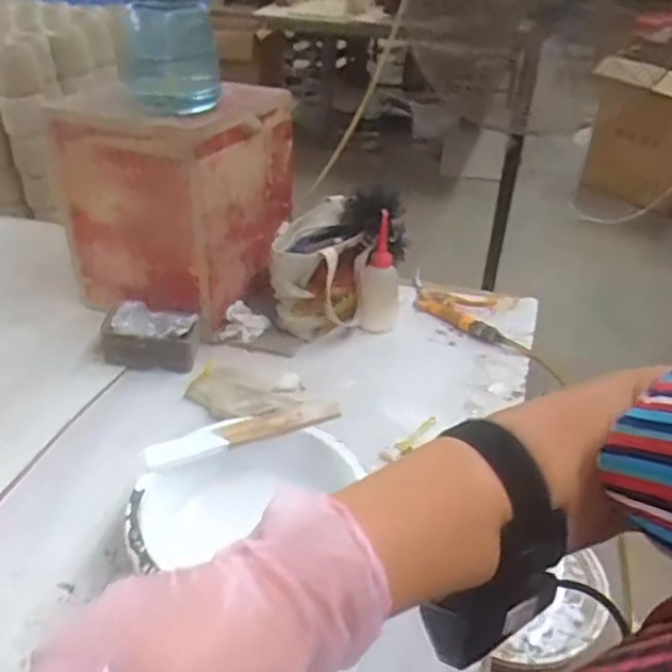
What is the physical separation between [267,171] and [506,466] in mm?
742

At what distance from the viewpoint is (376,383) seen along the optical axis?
0.870 m

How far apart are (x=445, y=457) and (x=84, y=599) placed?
0.480 meters

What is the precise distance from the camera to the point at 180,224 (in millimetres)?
854

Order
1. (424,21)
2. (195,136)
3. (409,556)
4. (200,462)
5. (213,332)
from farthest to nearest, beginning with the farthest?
1. (424,21)
2. (213,332)
3. (195,136)
4. (200,462)
5. (409,556)

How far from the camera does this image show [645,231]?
2547 mm

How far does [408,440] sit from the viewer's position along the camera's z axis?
79.5 cm

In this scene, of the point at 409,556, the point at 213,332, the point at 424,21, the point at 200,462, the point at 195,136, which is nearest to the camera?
the point at 409,556

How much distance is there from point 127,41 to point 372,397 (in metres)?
0.545

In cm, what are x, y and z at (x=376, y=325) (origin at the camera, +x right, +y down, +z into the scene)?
(6.1, -1.6, 99.4)

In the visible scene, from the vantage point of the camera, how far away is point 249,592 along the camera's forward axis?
232 mm

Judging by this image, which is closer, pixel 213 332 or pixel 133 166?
pixel 133 166

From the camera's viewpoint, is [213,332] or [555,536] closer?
[555,536]

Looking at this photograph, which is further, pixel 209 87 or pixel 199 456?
pixel 209 87

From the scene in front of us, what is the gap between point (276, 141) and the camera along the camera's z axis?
0.964m

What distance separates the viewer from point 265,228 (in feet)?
3.302

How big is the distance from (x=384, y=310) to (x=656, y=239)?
200.6cm

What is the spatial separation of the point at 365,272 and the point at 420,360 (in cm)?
15.3

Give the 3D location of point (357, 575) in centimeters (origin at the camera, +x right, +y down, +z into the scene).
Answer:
(0.8, 9.1, 24.5)

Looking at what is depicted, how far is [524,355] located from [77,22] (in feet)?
7.848

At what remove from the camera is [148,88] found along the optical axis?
2.758 feet

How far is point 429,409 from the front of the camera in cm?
83.8

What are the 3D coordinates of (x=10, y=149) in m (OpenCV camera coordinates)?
(-1.105, -0.631, 2.206)
